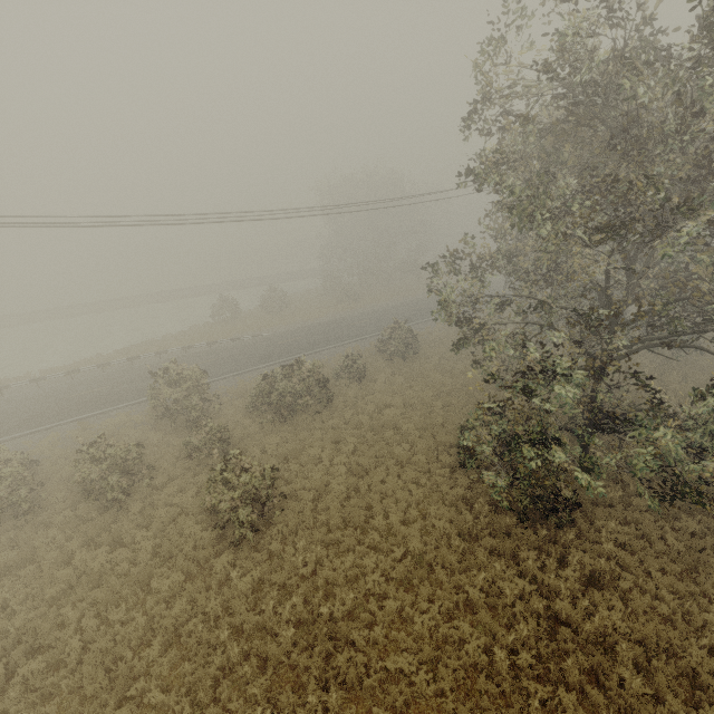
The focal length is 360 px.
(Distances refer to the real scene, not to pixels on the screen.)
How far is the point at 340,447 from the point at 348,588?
6.65m

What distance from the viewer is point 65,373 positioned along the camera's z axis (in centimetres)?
2642

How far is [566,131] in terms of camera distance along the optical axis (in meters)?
8.70

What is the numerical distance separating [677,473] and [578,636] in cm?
505

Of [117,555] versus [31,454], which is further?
[31,454]

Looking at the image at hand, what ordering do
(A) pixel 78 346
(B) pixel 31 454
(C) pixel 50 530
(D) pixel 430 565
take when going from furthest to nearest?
(A) pixel 78 346
(B) pixel 31 454
(C) pixel 50 530
(D) pixel 430 565

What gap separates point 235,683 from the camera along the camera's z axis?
29.3 ft

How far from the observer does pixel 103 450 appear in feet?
46.8

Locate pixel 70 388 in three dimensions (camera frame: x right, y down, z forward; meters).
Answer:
(-20.23, 2.25, 25.23)

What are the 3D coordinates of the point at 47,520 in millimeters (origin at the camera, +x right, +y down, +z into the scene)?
(-12317, 6502, 14203)

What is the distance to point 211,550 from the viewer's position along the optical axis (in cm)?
1198

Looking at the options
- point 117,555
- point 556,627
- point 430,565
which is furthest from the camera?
point 117,555

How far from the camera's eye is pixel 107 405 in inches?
890

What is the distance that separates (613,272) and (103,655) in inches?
678

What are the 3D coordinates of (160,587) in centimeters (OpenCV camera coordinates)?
(-608, 711, 1102)

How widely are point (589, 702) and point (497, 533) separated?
455 centimetres

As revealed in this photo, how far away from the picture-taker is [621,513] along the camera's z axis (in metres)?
12.1

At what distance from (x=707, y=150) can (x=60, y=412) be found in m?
30.5

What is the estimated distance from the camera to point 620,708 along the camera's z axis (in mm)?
7961

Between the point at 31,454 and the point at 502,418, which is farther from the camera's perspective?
the point at 31,454

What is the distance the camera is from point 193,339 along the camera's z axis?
32.8 m

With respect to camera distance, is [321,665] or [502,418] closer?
[321,665]

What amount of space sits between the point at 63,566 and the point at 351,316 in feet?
97.1
